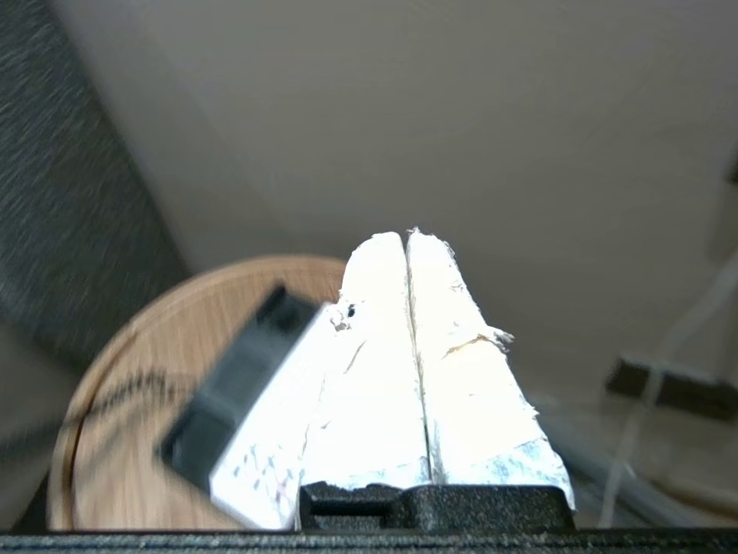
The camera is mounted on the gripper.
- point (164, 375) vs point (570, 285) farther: Point (570, 285)
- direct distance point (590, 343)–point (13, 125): 76.6 cm
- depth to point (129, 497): 44.2 cm
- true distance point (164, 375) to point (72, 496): 13.3 cm
